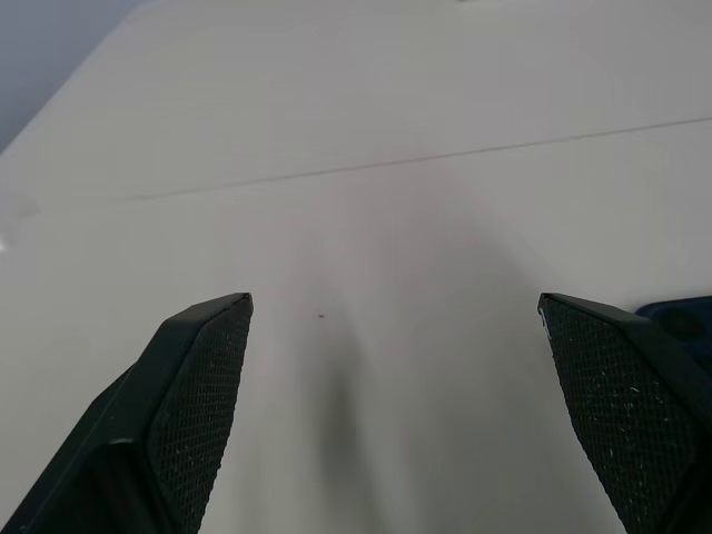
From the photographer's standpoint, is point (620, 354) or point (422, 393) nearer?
point (620, 354)

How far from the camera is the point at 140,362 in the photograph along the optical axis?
6.5cm

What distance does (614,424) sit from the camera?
0.237 ft

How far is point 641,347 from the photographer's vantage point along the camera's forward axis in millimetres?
69

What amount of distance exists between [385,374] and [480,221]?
3.46 inches

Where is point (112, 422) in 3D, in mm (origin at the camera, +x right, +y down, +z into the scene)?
(-32, 20, 57)

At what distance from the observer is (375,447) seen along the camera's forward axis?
142 millimetres

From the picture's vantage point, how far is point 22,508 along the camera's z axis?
1.99 inches

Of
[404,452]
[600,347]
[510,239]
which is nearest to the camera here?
[600,347]

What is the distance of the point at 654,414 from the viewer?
0.063 meters

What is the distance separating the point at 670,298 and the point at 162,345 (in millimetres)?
171

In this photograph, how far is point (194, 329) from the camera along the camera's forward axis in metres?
0.071

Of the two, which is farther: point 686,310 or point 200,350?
point 686,310

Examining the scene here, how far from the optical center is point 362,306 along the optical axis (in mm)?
180

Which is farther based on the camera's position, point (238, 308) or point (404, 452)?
point (404, 452)

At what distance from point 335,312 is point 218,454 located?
0.343 ft

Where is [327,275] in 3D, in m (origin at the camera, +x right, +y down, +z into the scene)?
(-0.013, 0.003, 0.195)

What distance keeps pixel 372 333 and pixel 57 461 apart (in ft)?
0.410

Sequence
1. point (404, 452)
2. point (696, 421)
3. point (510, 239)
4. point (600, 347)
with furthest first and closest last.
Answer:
point (510, 239)
point (404, 452)
point (600, 347)
point (696, 421)

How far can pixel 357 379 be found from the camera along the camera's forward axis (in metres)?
0.159

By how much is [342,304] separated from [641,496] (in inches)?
5.04

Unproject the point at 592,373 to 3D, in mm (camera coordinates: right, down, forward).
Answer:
(43, 19, 80)

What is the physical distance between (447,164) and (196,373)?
198mm
